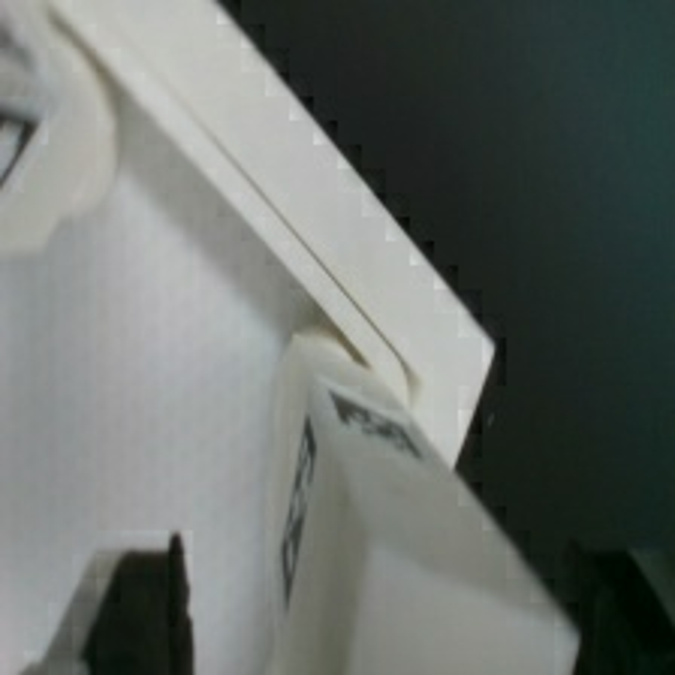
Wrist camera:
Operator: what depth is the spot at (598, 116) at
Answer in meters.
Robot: It's about 0.203 m away.
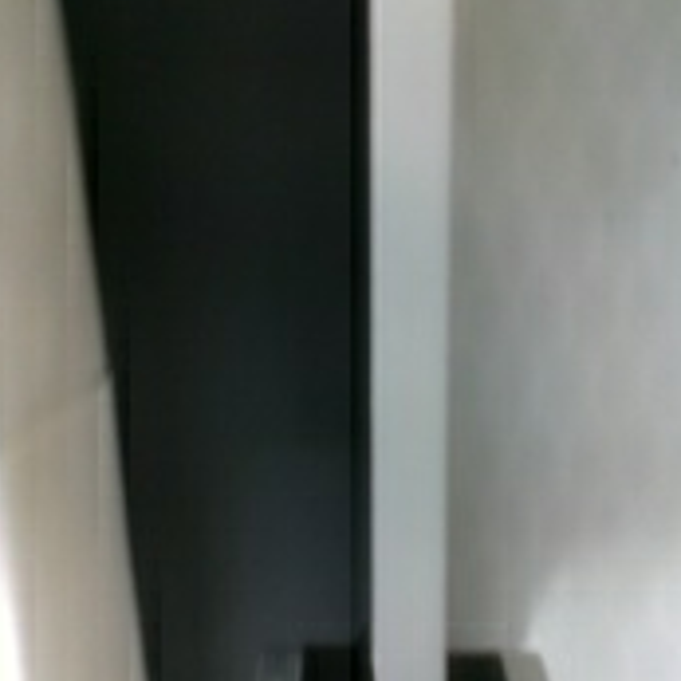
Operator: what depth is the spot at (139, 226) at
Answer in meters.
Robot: It's about 0.108 m away.
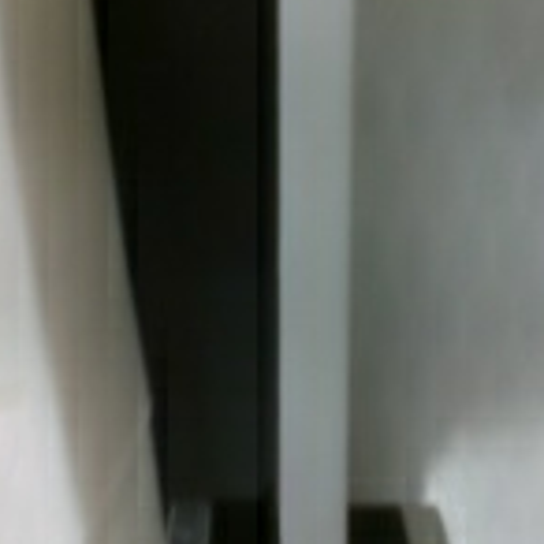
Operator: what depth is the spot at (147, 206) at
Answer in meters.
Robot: It's about 0.113 m away.
